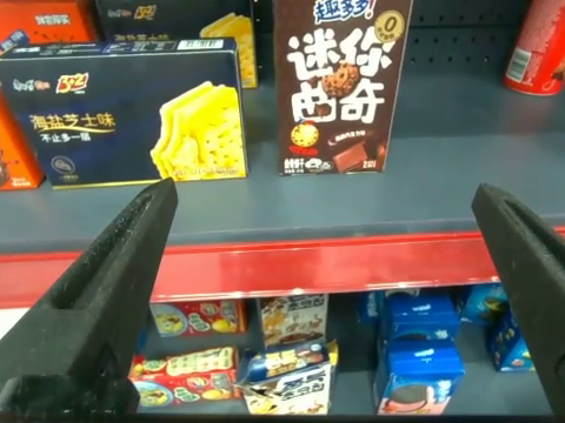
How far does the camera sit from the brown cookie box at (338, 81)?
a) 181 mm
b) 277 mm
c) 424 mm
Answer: b)
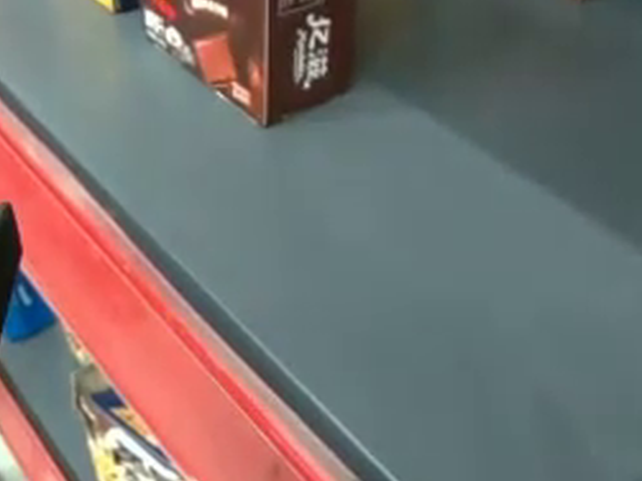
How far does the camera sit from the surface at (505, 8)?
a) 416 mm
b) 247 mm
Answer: a)
